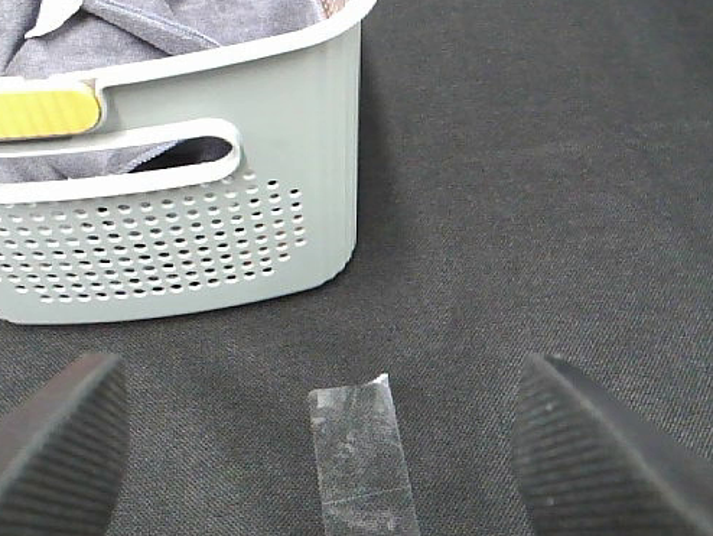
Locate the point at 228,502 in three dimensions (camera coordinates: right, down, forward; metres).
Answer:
(-0.063, 0.115, 0.361)

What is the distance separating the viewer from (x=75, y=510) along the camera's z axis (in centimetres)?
9.9

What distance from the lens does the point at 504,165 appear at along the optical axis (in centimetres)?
49.4

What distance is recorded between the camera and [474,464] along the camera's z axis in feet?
1.217

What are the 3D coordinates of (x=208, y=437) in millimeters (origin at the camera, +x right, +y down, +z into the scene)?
(-78, 89, 381)

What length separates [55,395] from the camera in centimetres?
9.8

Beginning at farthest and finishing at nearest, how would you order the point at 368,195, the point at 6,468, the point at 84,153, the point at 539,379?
the point at 368,195, the point at 84,153, the point at 539,379, the point at 6,468

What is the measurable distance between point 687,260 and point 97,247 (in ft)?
1.121

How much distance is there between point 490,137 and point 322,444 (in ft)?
0.831

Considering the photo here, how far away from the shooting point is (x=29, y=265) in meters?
0.365

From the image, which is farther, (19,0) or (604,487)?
(19,0)

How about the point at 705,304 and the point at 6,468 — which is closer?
the point at 6,468

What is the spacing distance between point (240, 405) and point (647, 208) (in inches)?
11.19

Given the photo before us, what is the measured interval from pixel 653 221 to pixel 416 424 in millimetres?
206

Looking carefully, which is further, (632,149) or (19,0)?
(632,149)

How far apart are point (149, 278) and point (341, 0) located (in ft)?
0.658

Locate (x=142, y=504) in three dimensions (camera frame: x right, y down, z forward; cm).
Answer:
(-10.7, 11.7, 36.0)

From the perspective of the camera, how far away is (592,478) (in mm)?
97

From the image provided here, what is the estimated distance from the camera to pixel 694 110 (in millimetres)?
521

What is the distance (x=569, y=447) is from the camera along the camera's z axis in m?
0.103

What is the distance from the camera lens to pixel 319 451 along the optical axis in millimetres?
376

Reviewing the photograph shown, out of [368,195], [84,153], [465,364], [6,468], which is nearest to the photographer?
[6,468]

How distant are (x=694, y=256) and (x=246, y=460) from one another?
29.1 cm
